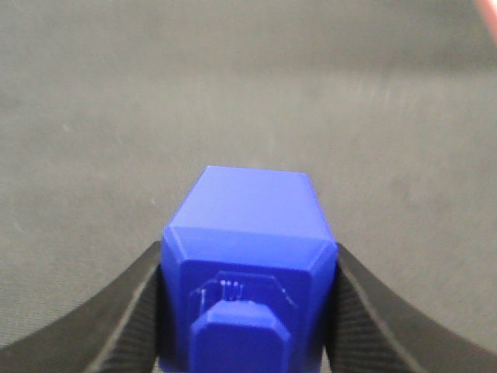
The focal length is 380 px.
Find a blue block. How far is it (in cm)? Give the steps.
Position in the image: (249, 258)
Opposite edges: (161, 269), (334, 269)
Apparent span = 334 - 161 = 173 px
Real span ~ 4.4 cm
Depth = focal length * real span / apparent span = 380 * 4.4 / 173 = 9.7 cm
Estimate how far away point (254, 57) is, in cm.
60.5
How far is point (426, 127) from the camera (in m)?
0.488
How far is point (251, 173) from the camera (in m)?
0.167
